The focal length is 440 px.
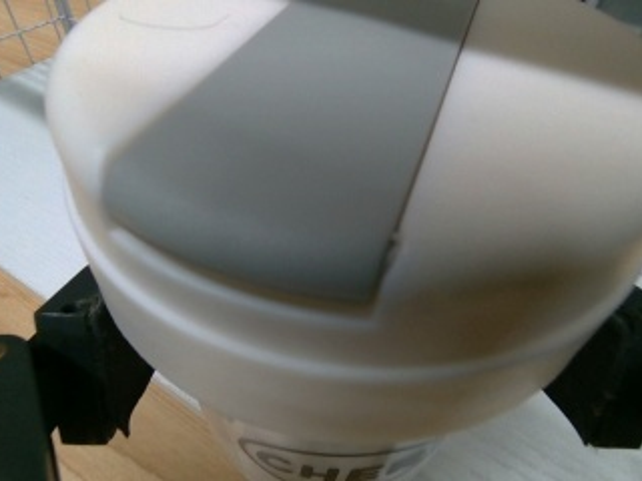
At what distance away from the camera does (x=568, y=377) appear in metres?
0.081

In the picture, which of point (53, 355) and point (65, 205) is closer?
point (53, 355)

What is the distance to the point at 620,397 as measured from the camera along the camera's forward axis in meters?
0.072

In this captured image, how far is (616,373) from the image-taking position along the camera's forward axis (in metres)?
0.071

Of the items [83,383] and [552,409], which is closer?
[83,383]

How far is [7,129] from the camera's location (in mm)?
240

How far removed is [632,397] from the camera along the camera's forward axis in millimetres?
72

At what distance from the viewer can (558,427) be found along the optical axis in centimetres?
14.0

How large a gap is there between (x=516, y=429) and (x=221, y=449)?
3.75 inches

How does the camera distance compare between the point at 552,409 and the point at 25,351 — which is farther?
the point at 552,409

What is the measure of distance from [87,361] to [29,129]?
0.232 metres

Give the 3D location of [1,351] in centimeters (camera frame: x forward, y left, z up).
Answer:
(6.2, 4.7, -1.7)

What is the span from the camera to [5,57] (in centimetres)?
32.9

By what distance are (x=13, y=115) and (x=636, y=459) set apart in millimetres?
326

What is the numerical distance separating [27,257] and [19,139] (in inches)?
3.77

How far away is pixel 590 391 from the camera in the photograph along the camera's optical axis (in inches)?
2.96

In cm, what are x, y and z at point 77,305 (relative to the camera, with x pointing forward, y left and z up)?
(6.8, 3.9, -1.1)
